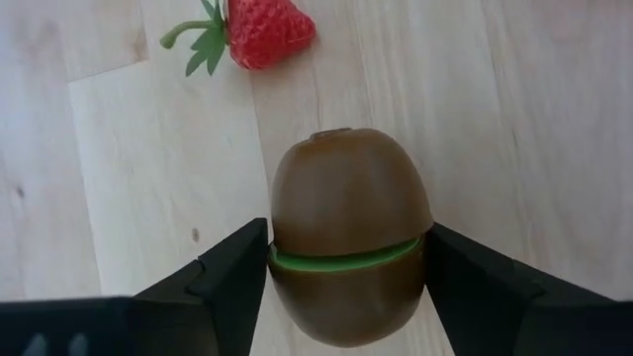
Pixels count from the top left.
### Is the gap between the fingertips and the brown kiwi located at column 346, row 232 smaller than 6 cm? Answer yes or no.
Yes.

